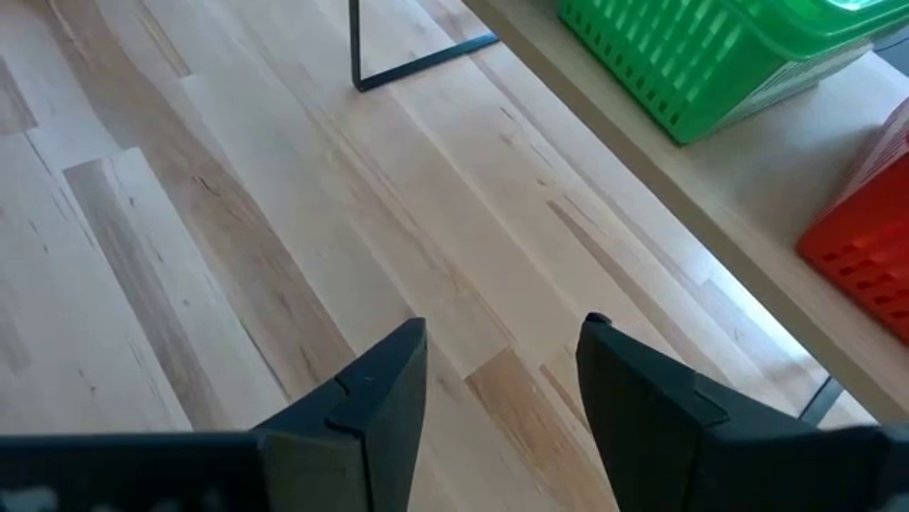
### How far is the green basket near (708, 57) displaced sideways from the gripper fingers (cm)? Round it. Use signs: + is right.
8

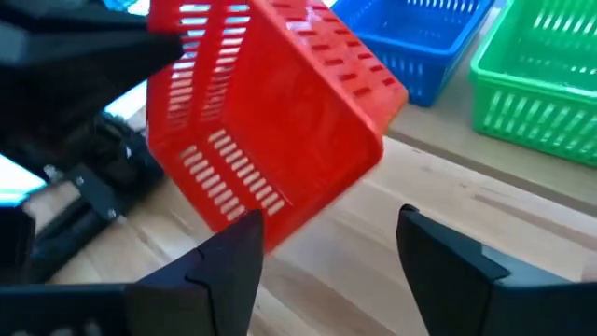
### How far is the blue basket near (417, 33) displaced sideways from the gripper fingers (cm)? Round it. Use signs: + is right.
11

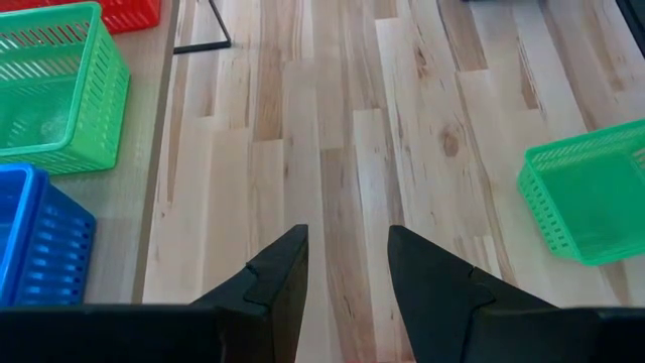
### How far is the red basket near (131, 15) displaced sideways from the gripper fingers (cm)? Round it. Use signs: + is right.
-18

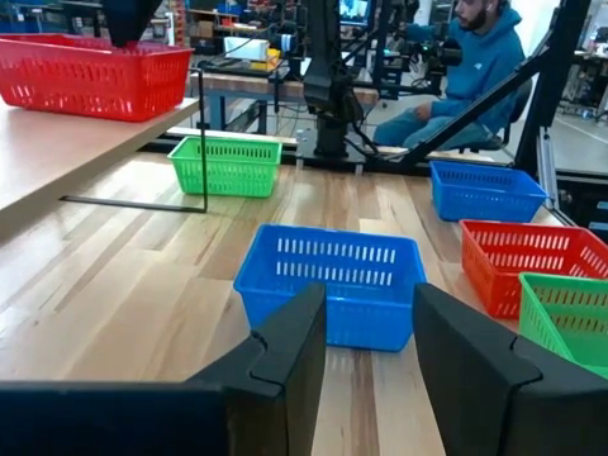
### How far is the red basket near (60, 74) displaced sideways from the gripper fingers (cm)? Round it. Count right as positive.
-26

